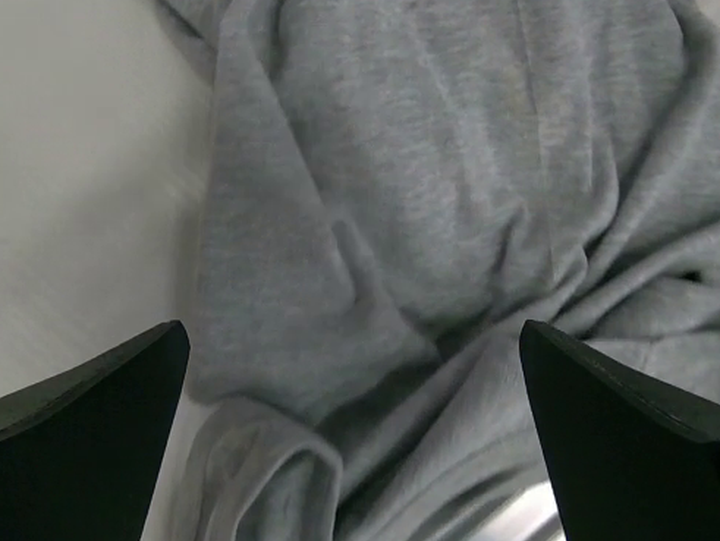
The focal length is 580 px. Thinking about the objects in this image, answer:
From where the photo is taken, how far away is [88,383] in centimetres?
10.1

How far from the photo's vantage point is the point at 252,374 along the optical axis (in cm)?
20.7

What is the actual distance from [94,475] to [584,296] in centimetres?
17.7

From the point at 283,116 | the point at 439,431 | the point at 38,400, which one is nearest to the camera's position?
the point at 38,400

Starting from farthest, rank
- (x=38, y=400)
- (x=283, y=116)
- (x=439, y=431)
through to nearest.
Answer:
1. (x=439, y=431)
2. (x=283, y=116)
3. (x=38, y=400)

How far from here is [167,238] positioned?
206mm

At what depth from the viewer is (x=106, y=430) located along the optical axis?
0.343 ft

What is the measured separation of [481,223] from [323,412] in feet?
0.302

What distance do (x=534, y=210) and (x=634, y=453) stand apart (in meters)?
0.139

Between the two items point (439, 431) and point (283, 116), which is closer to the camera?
point (283, 116)

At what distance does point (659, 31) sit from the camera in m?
0.206

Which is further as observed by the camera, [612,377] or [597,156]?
[597,156]

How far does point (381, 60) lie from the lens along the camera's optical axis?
18.4 cm

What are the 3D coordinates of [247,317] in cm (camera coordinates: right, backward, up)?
(-4.0, -20.5, -1.7)

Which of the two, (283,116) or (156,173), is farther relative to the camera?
(156,173)

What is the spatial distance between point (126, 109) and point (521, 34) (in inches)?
5.51

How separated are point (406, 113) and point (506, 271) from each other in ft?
0.233

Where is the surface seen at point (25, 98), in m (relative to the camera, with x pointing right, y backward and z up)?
(-0.112, -0.191, 0.058)

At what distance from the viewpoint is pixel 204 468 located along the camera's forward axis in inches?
7.79

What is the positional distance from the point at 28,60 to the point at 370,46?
11.4 cm

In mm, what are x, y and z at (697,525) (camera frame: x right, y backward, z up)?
(44, -74, -33)

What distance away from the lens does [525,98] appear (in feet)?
0.672

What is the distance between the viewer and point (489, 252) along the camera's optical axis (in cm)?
21.8
